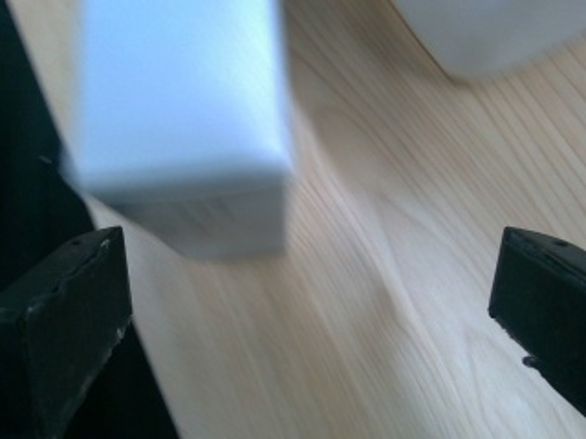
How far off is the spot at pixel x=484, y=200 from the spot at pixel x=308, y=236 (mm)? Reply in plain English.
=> I get 68 mm.
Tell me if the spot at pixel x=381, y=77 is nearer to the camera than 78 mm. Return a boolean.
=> false
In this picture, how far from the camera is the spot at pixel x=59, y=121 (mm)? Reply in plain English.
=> Looks like 162 mm.
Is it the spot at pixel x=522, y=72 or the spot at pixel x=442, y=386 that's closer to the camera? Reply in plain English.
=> Closer: the spot at pixel x=442, y=386
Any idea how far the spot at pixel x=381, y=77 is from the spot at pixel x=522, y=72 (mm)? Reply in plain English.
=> I get 58 mm.
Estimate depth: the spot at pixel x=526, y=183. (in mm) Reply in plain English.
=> Estimated at 156 mm.
